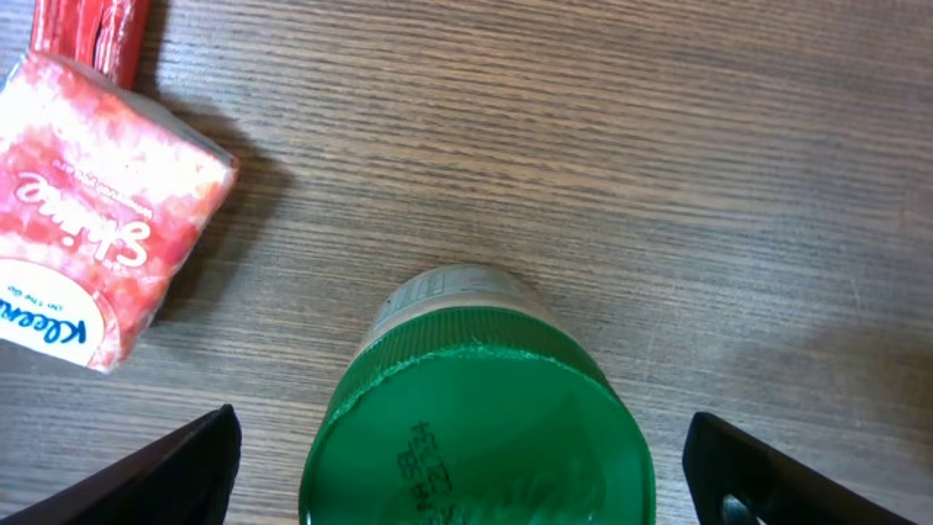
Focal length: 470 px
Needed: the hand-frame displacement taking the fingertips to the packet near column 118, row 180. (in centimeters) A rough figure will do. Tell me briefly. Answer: You'd move 9 cm to the left, 4 cm up and 5 cm forward.
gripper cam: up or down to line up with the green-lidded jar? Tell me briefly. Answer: Should be up.
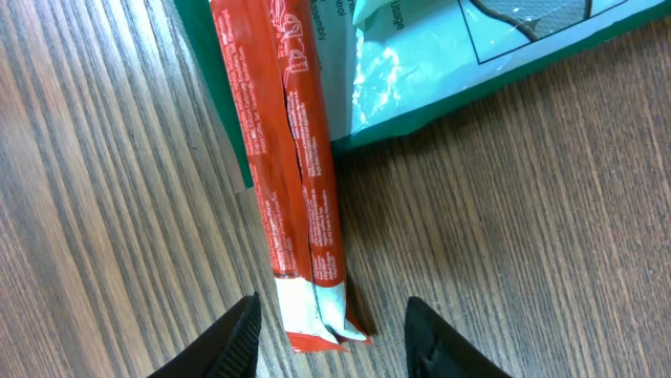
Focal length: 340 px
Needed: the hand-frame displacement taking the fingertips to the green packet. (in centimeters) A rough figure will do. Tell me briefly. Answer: You'd move 3 cm to the right, 7 cm up and 2 cm forward.
